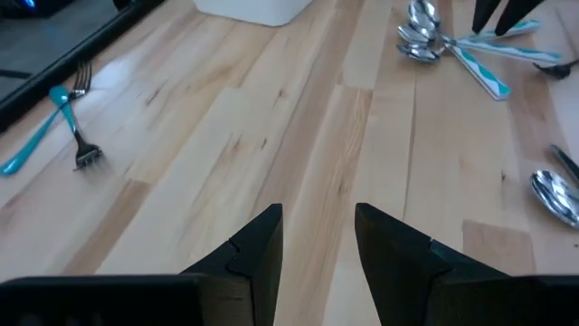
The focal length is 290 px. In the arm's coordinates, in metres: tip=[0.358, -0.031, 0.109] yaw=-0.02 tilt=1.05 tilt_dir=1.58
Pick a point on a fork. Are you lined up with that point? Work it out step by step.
Fork: pixel (13, 166)
Spot straight below the gripper: (317, 305)
Error right in the picture ≈ -0.307 m
Error up in the picture ≈ 0.139 m
Picture right, in the arm's axes = (cos(yaw), sin(yaw)) = (cos(-0.02), sin(-0.02)) = (1.000, -0.020)
Picture up, in the arm's axes = (-sin(yaw), cos(yaw)) = (0.020, 1.000)
Move = error right × picture right + error up × picture up = -0.307 × (1.000, -0.020) + 0.139 × (0.020, 1.000) = (-0.304, 0.145) m
New position = tip + move = (0.358, -0.031) + (-0.304, 0.145) = (0.054, 0.114) m
Distance to move = √((-0.304)² + 0.145²) = 0.337 m
Lined up (within 0.02 m)? 0.337 ≥ 0.02, so no
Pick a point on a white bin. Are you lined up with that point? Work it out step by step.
White bin: pixel (264, 16)
Spot straight below the gripper: (317, 305)
Error right in the picture ≈ -0.057 m
Error up in the picture ≈ 0.395 m
Picture right, in the arm's axes = (cos(yaw), sin(yaw)) = (cos(-0.02), sin(-0.02)) = (1.000, -0.020)
Picture up, in the arm's axes = (-sin(yaw), cos(yaw)) = (0.020, 1.000)
Move = error right × picture right + error up × picture up = -0.057 × (1.000, -0.020) + 0.395 × (0.020, 1.000) = (-0.049, 0.396) m
New position = tip + move = (0.358, -0.031) + (-0.049, 0.396) = (0.309, 0.365) m
Distance to move = √((-0.049)² + 0.396²) = 0.399 m
Lined up (within 0.02 m)? 0.399 ≥ 0.02, so no
